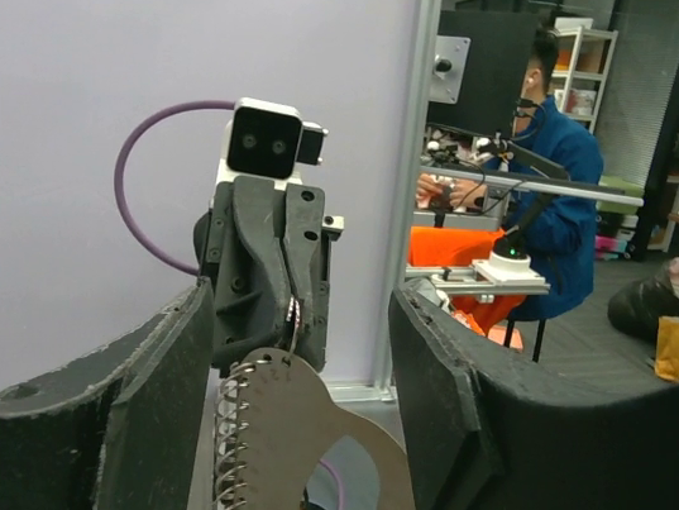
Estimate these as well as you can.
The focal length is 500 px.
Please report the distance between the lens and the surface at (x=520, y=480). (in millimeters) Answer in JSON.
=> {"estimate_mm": 64}
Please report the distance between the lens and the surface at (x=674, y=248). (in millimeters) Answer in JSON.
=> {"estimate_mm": 4198}
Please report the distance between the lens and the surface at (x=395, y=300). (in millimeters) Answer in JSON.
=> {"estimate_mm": 140}
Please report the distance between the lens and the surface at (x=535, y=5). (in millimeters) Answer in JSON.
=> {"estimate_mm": 4927}
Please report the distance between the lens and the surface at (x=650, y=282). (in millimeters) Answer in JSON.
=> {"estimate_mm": 3011}
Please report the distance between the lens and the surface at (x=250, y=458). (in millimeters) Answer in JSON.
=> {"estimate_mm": 166}
